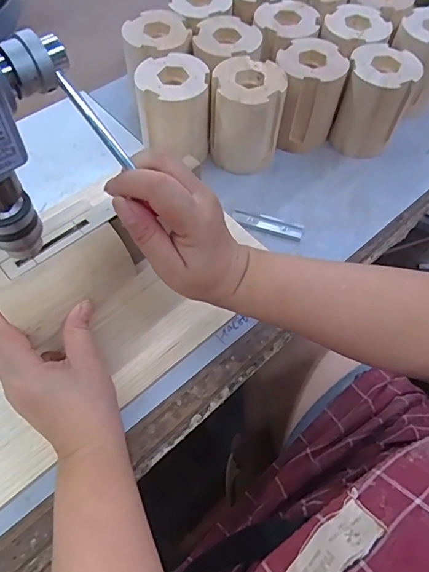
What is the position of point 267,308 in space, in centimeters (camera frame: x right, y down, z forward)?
(3.8, 1.6, 31.1)

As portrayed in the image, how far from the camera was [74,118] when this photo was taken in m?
0.561

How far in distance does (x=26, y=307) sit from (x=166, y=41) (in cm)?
35.0

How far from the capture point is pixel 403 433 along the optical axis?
0.428 m

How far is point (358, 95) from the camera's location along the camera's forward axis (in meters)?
0.483

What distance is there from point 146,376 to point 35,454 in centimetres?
10.0

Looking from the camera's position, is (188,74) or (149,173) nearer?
(149,173)

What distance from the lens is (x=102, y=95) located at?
1.883 feet

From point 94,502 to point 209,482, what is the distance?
801 millimetres

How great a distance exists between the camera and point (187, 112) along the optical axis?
0.452 metres

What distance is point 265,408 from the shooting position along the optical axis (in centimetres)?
52.6

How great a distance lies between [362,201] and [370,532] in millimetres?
379

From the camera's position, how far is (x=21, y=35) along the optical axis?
9.07 inches

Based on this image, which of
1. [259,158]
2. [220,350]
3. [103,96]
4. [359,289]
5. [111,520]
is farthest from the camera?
[103,96]

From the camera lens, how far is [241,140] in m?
0.481

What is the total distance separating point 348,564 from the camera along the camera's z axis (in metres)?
0.203

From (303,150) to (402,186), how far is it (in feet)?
0.416

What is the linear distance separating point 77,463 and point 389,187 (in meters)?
0.448

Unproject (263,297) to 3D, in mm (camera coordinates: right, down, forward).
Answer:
(35, 8, 307)

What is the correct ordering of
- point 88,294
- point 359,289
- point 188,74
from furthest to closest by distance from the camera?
1. point 188,74
2. point 88,294
3. point 359,289

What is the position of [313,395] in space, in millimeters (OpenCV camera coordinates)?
(107, 119, 476)

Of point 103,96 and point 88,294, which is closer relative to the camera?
point 88,294

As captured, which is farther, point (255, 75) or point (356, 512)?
point (255, 75)
